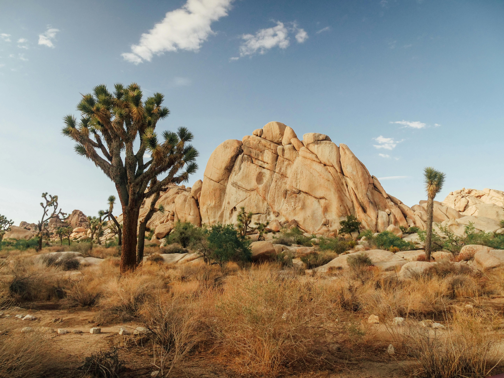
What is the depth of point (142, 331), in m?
5.004
